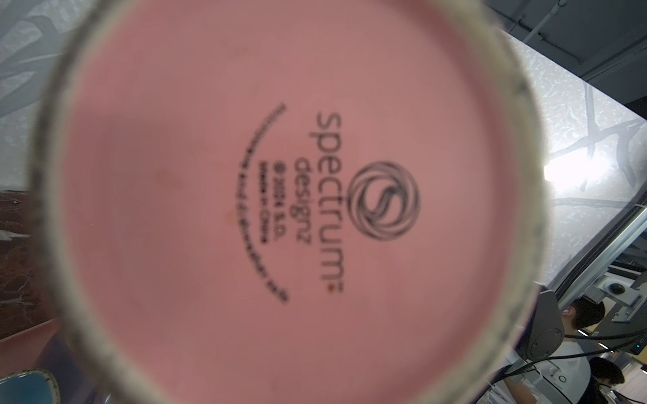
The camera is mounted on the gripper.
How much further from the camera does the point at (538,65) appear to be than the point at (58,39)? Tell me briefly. 24.5 centimeters more distance.
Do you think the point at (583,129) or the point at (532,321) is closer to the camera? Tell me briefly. The closer one is the point at (532,321).
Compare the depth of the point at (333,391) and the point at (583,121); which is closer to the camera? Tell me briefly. The nearer one is the point at (333,391).
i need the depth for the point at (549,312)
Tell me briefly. Somewhere near 29.4 centimeters.
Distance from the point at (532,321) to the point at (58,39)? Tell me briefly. Looks like 80.0 centimeters.
